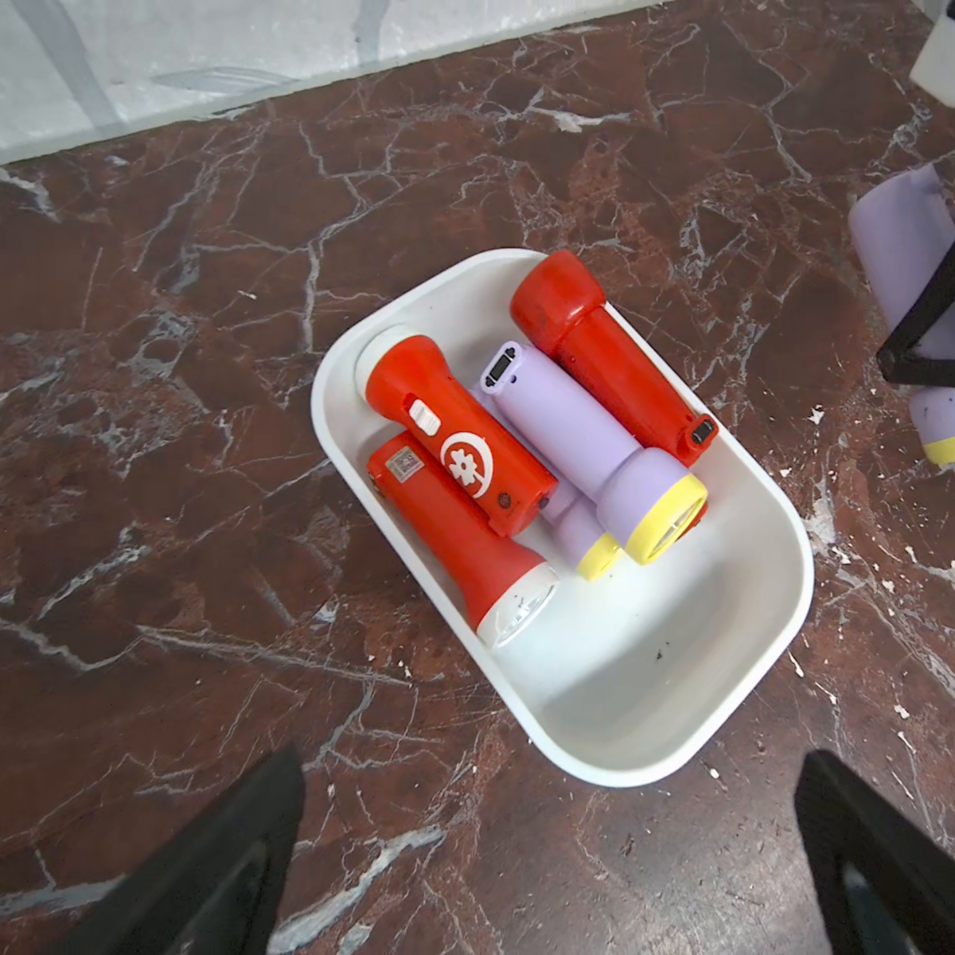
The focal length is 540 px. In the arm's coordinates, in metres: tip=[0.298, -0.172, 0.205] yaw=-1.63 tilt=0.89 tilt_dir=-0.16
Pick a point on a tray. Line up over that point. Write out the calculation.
Tray: pixel (615, 662)
Where the gripper would land: (500, 743)
Error right in the image ≈ 0.062 m
Error up in the image ≈ 0.038 m
Image right, in the arm's axes = (cos(yaw), sin(yaw)) = (cos(-1.63), sin(-1.63)) = (-0.059, -0.998)
Image up, in the arm's axes = (-sin(yaw), cos(yaw)) = (0.998, -0.059)
Move = error right × image right + error up × image up = 0.062 × (-0.059, -0.998) + 0.038 × (0.998, -0.059) = (0.034, -0.064) m
New position = tip + move = (0.298, -0.172) + (0.034, -0.064) = (0.332, -0.236) m
Length of the move = √(0.034² + (-0.064)²) = 0.072 m
Lined up already (within 0.02 m)? 0.072 ≥ 0.02, so no
